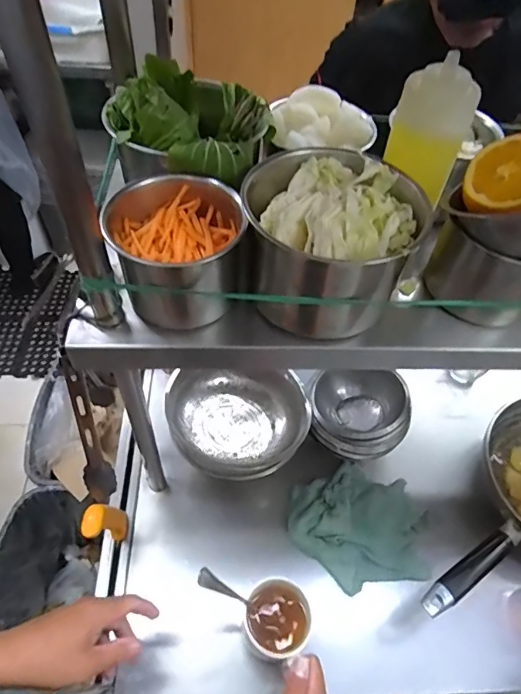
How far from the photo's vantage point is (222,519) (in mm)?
743

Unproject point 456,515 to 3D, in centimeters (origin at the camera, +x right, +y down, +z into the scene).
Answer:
(31.1, 26.7, 73.5)

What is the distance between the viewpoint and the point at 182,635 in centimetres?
64.8

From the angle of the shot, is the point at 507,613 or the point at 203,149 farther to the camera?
the point at 507,613

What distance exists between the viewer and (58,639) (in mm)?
451

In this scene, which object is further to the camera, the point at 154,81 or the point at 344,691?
the point at 344,691

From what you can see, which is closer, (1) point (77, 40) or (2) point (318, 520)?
(2) point (318, 520)

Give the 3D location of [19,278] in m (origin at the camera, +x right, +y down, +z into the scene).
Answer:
(-0.978, -0.278, 1.886)

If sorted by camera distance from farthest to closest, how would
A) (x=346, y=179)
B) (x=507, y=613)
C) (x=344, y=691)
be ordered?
(x=507, y=613) → (x=344, y=691) → (x=346, y=179)

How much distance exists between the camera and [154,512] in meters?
0.723

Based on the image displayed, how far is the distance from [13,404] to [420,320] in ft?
5.071

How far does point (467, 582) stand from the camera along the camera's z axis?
23.01 inches

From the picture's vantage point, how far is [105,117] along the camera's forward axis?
43.0 centimetres

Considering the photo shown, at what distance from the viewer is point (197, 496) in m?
0.750

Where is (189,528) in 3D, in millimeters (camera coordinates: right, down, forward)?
(-111, 284, 726)

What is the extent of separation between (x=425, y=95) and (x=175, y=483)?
0.617 m

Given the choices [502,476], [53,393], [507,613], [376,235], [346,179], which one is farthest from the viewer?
[53,393]

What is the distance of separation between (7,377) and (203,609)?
4.383ft

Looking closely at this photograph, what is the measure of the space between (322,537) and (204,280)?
0.471m

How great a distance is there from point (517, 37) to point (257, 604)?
0.948 m

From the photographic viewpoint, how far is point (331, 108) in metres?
0.469

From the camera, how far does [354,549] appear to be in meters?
0.684

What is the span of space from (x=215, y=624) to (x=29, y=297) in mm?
1601
